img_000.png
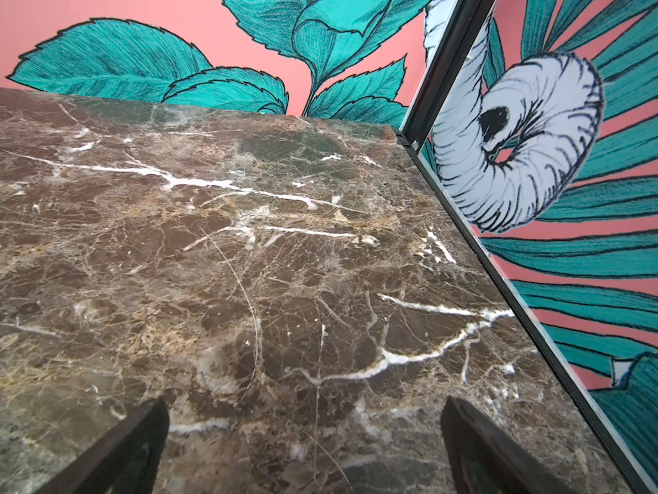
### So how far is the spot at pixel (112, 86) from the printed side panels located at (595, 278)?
The printed side panels located at (595, 278) lies at a distance from the spot at pixel (112, 86) of about 21.9 in.

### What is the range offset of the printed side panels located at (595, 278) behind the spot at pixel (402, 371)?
The camera's distance to the printed side panels located at (595, 278) is greater than its distance to the spot at pixel (402, 371) by 3.0 in.

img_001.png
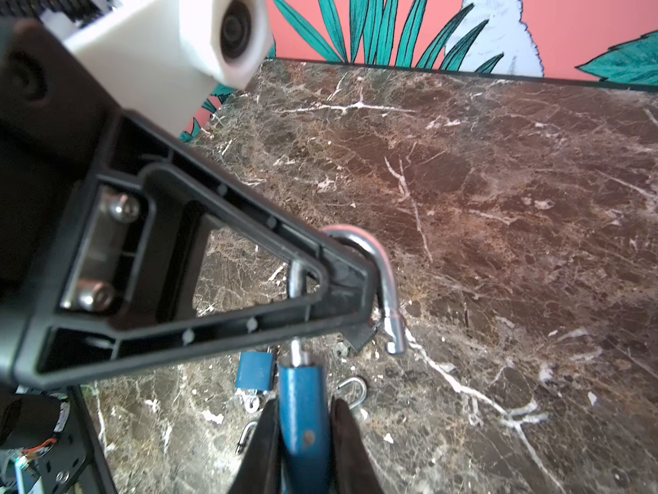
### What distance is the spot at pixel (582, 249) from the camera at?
From the viewpoint of this photo, the spot at pixel (582, 249) is 11.4 in away.

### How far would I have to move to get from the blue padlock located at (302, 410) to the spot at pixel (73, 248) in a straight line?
A string stretched from the blue padlock located at (302, 410) to the spot at pixel (73, 248) would measure 2.5 in.

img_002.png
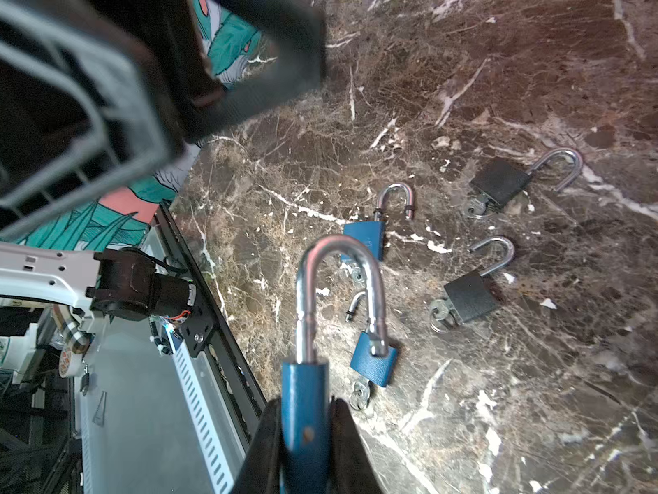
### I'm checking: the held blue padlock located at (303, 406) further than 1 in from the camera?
Yes

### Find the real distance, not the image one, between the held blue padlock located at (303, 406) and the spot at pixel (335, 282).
As the crow flies, the held blue padlock located at (303, 406) to the spot at pixel (335, 282) is 9.7 in.

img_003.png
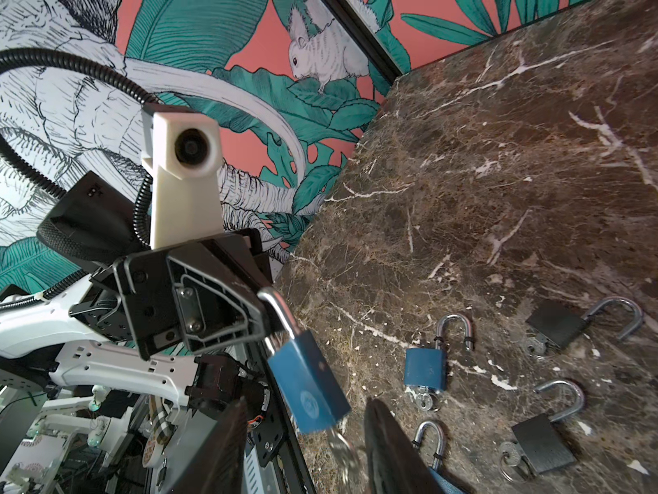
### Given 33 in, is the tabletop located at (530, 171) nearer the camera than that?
Yes

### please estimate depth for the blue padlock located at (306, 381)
Seen from the camera, the blue padlock located at (306, 381) lies at a depth of 4.4 in.

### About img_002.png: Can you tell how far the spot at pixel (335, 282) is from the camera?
The camera is separated from the spot at pixel (335, 282) by 12.4 in.

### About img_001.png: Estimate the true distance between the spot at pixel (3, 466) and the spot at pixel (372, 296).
The segment joining the spot at pixel (3, 466) and the spot at pixel (372, 296) has a length of 25.0 in.

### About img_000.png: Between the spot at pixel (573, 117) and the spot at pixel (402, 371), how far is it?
As the crow flies, the spot at pixel (402, 371) to the spot at pixel (573, 117) is 10.7 in.

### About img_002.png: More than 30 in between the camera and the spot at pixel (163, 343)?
No

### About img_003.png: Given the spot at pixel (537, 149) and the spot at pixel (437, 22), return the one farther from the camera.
Of the pair the spot at pixel (537, 149) and the spot at pixel (437, 22), the one farther out is the spot at pixel (437, 22).

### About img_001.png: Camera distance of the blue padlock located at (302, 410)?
The range from the camera to the blue padlock located at (302, 410) is 2.7 in.

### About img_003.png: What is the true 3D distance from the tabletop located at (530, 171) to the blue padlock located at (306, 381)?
Measured point to point, the tabletop located at (530, 171) and the blue padlock located at (306, 381) are 14.6 in apart.

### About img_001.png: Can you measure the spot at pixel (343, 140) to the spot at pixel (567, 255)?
Measured point to point, the spot at pixel (343, 140) and the spot at pixel (567, 255) are 12.6 in apart.

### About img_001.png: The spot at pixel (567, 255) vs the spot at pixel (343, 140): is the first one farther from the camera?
No

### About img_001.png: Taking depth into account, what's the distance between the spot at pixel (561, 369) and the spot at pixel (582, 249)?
The actual distance between the spot at pixel (561, 369) and the spot at pixel (582, 249) is close to 4.4 in.

